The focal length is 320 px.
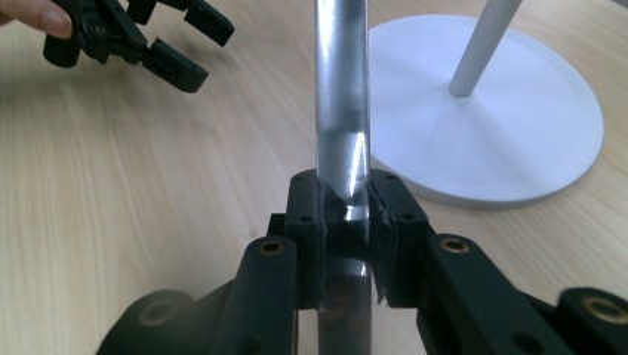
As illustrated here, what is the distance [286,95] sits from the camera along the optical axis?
0.273 m

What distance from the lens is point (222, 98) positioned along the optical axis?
0.897ft

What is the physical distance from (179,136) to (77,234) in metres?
0.095

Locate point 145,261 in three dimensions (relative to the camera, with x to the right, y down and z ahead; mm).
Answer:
(-104, 51, 199)

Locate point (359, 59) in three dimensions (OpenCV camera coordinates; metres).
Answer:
(0.012, -0.032, 0.086)

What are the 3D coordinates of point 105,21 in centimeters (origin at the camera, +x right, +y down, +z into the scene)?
(-13.2, -10.0, 20.3)

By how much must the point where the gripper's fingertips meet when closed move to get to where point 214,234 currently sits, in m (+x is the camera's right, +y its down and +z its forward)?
(-0.073, 0.028, 0.095)

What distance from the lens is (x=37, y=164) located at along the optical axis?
0.240m

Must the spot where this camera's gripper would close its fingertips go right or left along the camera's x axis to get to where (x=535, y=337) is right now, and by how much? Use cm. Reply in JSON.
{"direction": "right", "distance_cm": 2.2}

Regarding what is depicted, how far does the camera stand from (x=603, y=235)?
0.203 meters

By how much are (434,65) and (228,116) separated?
0.181 meters

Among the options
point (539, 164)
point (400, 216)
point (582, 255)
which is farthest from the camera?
point (539, 164)

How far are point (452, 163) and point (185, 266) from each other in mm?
188

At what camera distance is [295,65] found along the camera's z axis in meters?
0.293

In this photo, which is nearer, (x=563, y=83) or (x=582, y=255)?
(x=582, y=255)

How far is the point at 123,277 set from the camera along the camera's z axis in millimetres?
193

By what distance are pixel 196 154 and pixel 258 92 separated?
0.077m

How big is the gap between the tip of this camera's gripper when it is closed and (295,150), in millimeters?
135

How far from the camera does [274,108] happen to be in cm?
26.5

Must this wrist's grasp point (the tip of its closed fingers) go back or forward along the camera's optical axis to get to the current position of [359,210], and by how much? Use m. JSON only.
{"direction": "back", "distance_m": 0.027}

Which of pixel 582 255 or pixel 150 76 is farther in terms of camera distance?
pixel 150 76

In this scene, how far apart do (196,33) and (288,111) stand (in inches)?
5.75

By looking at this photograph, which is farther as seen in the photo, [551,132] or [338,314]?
[551,132]

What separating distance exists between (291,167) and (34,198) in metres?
0.181

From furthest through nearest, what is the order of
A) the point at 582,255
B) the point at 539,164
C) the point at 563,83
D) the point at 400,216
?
the point at 563,83
the point at 539,164
the point at 582,255
the point at 400,216

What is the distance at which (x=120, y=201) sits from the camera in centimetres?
22.1

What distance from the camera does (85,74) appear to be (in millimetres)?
293
